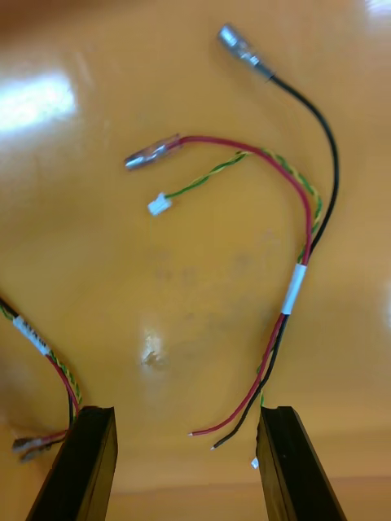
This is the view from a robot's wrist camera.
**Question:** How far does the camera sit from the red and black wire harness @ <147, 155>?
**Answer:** 123 millimetres.

